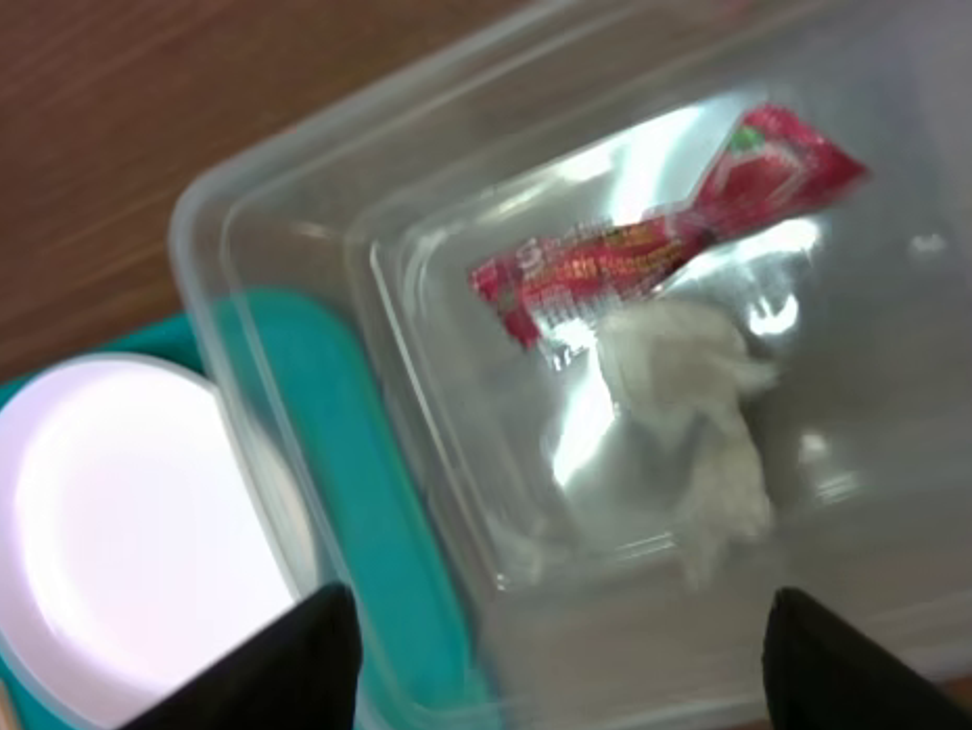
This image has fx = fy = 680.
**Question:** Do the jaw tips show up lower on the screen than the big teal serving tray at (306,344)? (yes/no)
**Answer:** yes

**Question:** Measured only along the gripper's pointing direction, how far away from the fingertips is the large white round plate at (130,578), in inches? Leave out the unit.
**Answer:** 6.9

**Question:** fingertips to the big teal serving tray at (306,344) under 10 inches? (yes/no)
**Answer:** yes

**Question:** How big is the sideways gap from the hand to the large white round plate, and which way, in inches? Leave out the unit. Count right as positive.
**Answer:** -8.0

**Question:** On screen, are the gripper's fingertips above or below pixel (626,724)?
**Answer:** above

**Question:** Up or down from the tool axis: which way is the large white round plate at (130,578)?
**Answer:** down

